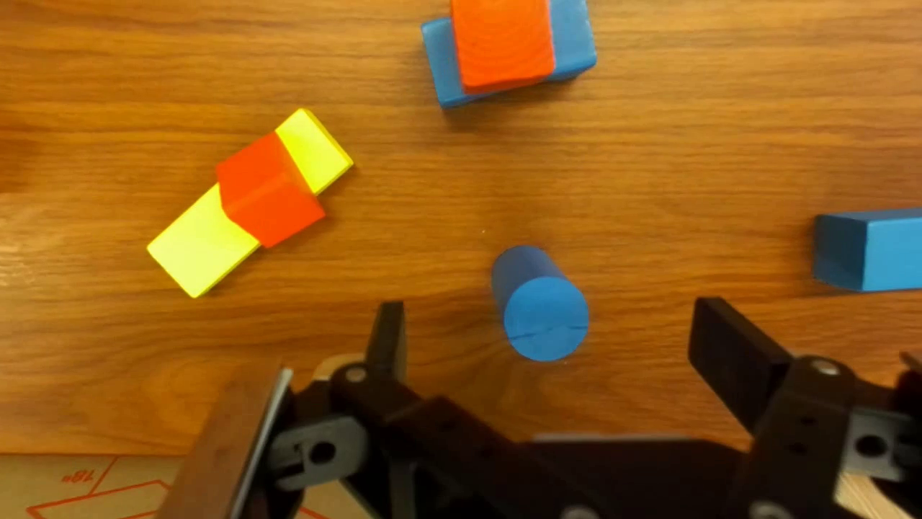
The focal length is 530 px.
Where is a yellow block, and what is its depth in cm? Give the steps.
Location: (321, 159)
Edge pixels: (286, 120), (335, 179)
Apparent span = sqrt((335 - 286)**2 + (179 - 120)**2) = 77 px
Actual span ~ 3.0 cm
Distance from the camera = focal length * actual span / apparent span = 530 * 3.0 / 77 = 20.6 cm
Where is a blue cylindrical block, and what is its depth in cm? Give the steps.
Location: (542, 305)
Edge pixels: (500, 315), (578, 289)
Apparent span = sqrt((578 - 500)**2 + (315 - 289)**2) = 82 px
Actual span ~ 2.8 cm
Distance from the camera = focal length * actual span / apparent span = 530 * 2.8 / 82 = 18.1 cm
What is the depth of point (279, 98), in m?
0.230
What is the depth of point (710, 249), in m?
0.243
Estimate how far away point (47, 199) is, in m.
0.240
